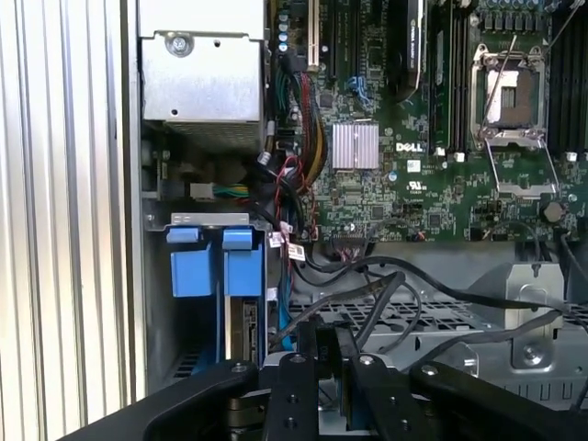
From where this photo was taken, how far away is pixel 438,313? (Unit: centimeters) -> 32.6 cm.
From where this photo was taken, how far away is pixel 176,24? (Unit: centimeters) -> 19.0 cm.
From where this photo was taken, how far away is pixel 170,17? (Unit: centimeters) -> 18.9 cm.
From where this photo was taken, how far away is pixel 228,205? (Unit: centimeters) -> 27.9 cm.
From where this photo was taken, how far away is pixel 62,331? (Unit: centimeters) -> 35.1 cm.
